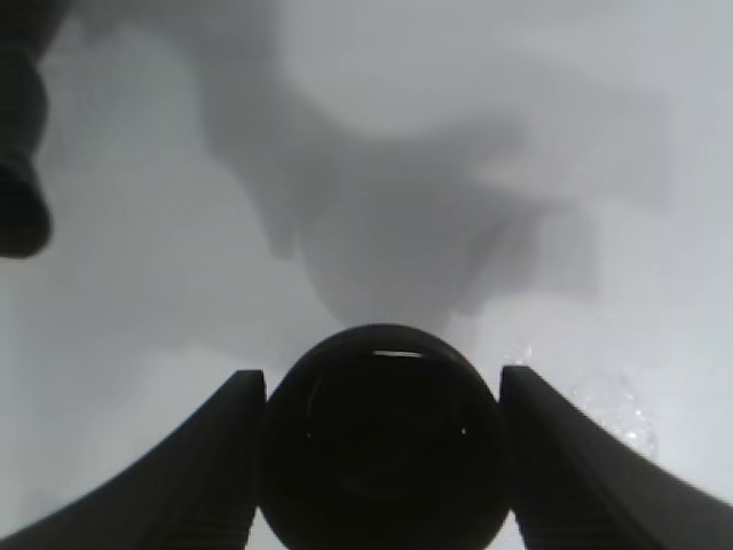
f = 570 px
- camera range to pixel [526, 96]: 16.9 centimetres
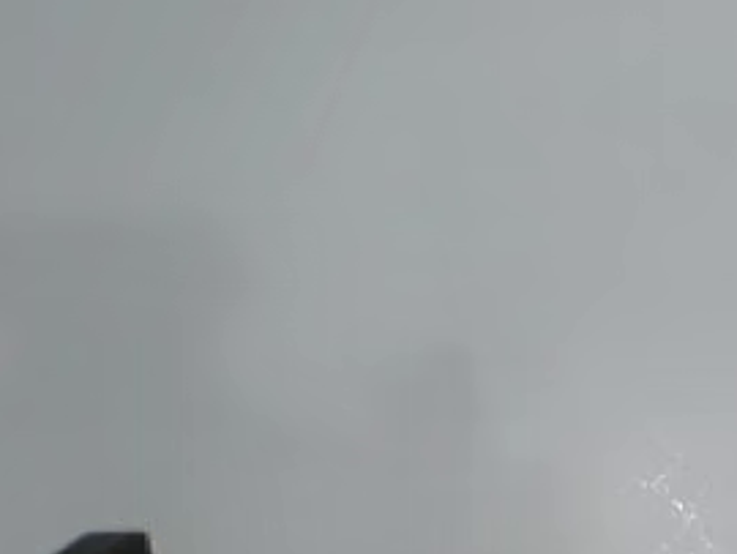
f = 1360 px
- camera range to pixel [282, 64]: 48.6 centimetres
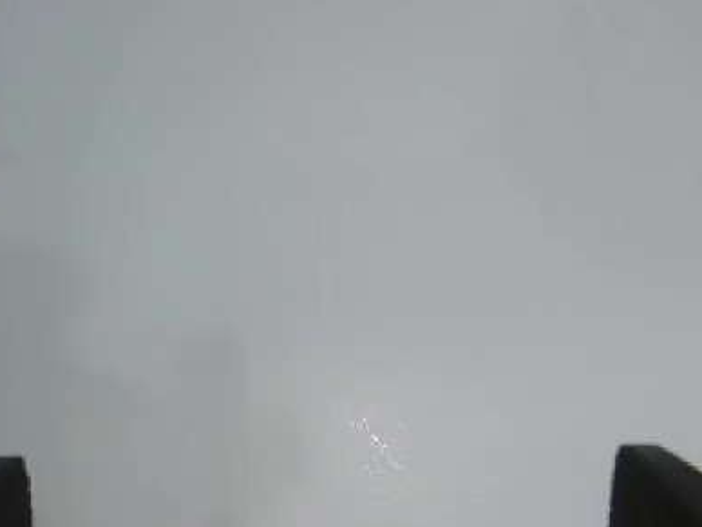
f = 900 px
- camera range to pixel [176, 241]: 43.7 centimetres
